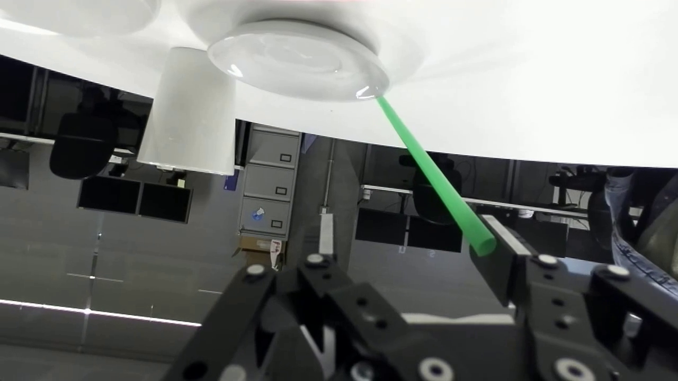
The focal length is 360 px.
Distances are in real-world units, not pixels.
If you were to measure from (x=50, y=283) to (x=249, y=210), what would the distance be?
2440mm

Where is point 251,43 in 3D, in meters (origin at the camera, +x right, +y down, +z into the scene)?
(-0.059, -0.106, 0.262)

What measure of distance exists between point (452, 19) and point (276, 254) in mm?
3214

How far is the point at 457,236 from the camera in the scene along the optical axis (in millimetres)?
3645

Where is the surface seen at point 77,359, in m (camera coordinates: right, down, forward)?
(-2.552, 1.694, 3.619)

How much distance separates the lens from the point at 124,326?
387.2 centimetres

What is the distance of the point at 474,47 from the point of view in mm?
246

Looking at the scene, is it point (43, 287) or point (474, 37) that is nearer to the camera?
point (474, 37)

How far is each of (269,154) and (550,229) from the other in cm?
293.1

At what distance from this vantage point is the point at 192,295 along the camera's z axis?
388.4 centimetres

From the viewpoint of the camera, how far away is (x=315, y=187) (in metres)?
3.402

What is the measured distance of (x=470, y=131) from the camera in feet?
1.632

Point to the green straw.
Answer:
(429,166)

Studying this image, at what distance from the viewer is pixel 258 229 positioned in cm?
327.3

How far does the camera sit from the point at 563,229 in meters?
3.741

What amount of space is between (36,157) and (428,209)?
13.050ft

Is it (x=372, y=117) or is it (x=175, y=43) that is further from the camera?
(x=372, y=117)
